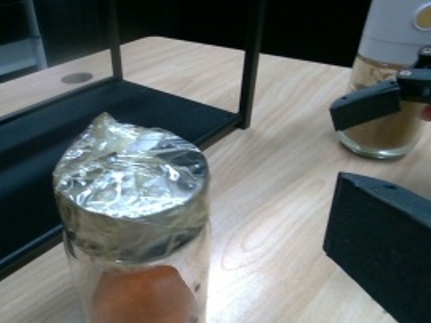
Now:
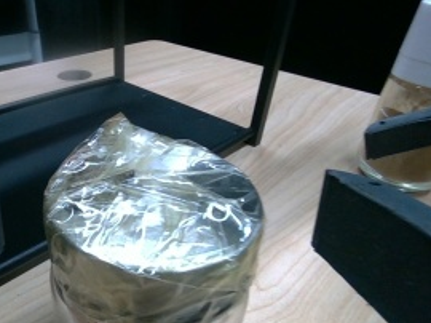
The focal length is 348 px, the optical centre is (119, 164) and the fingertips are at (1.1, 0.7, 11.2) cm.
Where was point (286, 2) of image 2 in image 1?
out of view
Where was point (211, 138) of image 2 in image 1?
[203, 125]
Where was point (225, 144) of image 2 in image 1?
[216, 130]
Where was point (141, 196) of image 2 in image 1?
[120, 169]
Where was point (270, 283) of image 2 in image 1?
[255, 245]
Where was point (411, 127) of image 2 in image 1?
[368, 100]
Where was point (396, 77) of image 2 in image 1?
[362, 56]
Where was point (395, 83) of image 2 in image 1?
[361, 61]
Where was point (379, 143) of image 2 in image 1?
[342, 116]
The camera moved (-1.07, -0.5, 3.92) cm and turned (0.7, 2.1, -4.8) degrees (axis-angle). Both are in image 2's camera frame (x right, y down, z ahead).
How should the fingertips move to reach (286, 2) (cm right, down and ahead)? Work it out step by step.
Same point in image 1: out of view, so can't triangulate
Depth ≈ 27.5 cm
Right of the camera ≈ 13.4 cm
Down from the camera ≈ -13.0 cm
From the fingertips = (right, down, depth) - fingertips = (13.4, -13.0, 27.5) - (1.1, 0.7, 11.2) = (12.3, -13.7, 16.3) cm
Between the fingers? no
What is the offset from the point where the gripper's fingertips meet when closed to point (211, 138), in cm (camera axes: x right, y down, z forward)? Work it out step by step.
Same point in image 1: (203, 125)
Lens distortion: small
With the camera's turn undone = (203, 125) rotated by (-0.7, -2.1, 4.8) degrees = (192, 136)
Shift in x = 192 - 211 = -19 px
Pixels from centre = 192 - 119 = 73 px
Depth = (focal length × move right - pixels from centre × move ahead) / shift = (348 × (-1.07) - 73 × 3.92) / (-19) = (-372.36 - 286.16) / (-19) = -658.52 / (-19) = 34.7 cm
Right of the camera = (x - centre x) × depth / focal length = (211 - 119) × 34.7 / 348 = 9.2 cm
Down from the camera = (y - centre y) × depth / focal length = (138 - 164) × 34.7 / 348 = -2.6 cm
From the fingertips = (right, down, depth) - fingertips = (9.2, -2.6, 34.7) - (1.1, 0.7, 11.2) = (8.1, -3.3, 23.5) cm
Between the fingers? no
